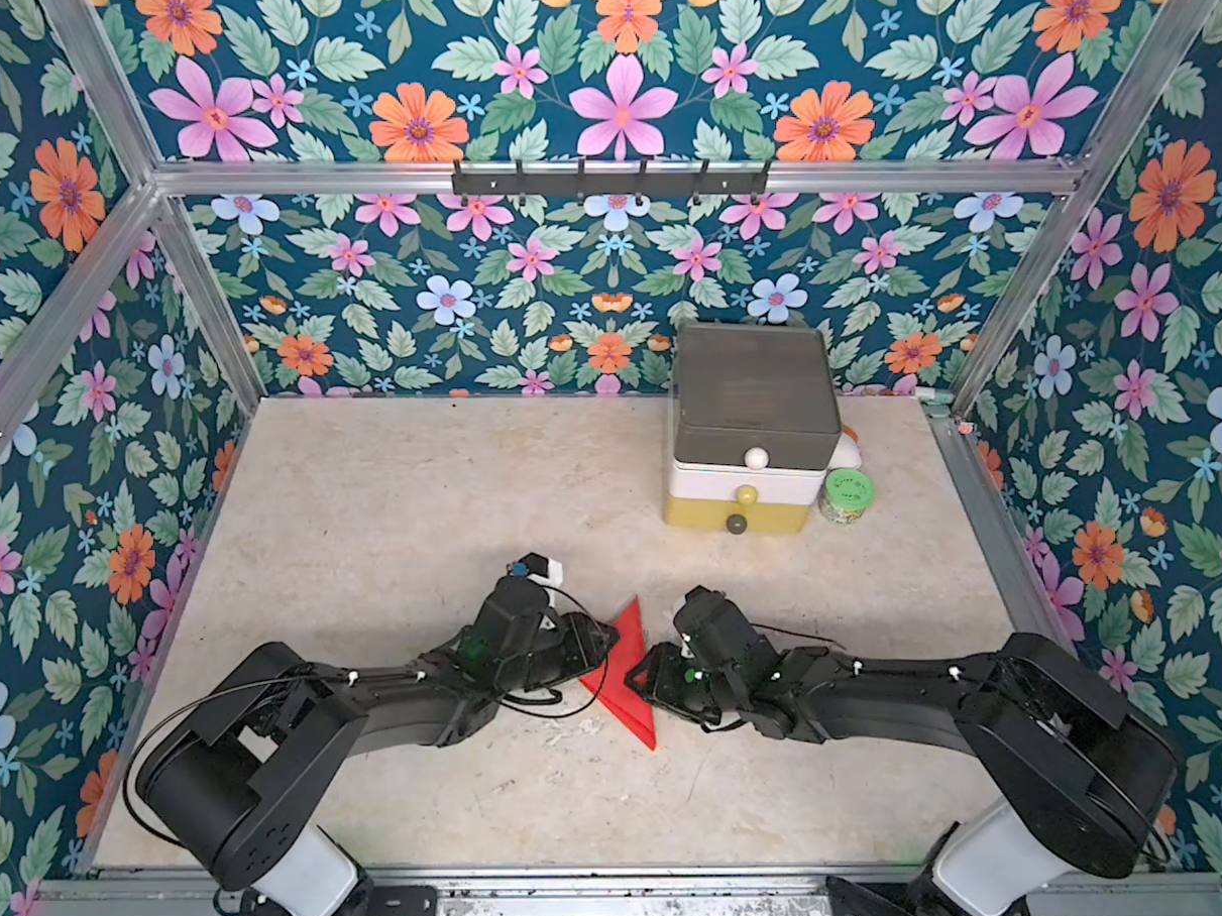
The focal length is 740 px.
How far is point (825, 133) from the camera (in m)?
0.920
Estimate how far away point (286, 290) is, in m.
1.098
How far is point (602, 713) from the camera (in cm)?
89.1
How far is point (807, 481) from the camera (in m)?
0.977
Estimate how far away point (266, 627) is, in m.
0.972
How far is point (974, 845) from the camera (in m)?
0.586
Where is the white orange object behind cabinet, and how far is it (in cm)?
(849, 452), 110.4 cm
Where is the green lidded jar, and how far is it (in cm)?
(847, 494), 104.5 cm
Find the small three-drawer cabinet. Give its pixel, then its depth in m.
(755, 421), 0.918 m
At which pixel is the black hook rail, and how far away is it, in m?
(643, 181), 0.934 m
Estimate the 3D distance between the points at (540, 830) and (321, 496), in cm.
57.0
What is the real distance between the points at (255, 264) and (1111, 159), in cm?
113.8
